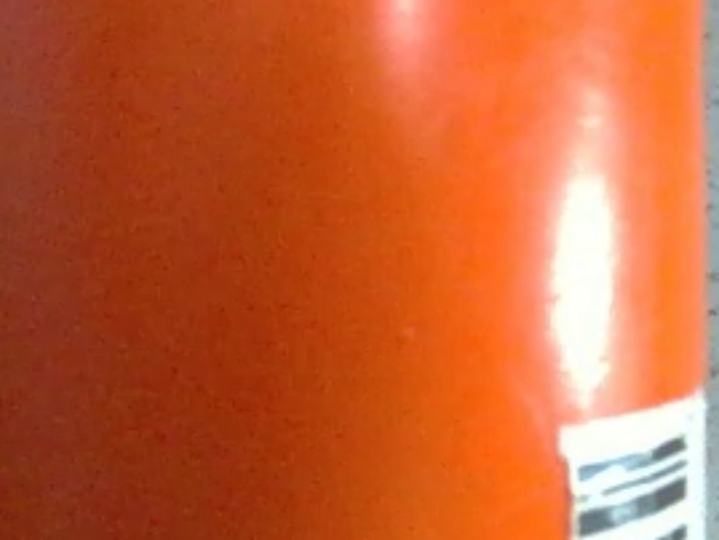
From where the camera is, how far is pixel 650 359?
0.056m

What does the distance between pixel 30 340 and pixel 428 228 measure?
0.82 inches

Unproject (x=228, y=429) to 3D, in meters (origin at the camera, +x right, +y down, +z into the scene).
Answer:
(-0.006, 0.008, 0.050)

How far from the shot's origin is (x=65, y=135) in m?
0.050

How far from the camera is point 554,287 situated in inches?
2.07

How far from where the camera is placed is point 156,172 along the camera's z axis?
0.049 m

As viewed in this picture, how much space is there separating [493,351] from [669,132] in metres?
0.017

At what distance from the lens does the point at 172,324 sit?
0.050 meters

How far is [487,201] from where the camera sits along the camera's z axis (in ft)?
0.167

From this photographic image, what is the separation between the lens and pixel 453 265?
0.165 ft

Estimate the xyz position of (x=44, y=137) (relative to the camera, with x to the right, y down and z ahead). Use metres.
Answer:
(-0.016, -0.007, 0.051)

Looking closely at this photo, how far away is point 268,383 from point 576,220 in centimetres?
1.8

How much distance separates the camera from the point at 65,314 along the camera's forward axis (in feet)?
0.167

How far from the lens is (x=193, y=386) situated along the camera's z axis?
1.96 inches

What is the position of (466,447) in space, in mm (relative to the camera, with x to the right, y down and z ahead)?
(5, 9, 51)

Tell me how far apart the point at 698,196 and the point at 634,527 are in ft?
0.065

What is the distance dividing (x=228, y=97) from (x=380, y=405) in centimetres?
1.6
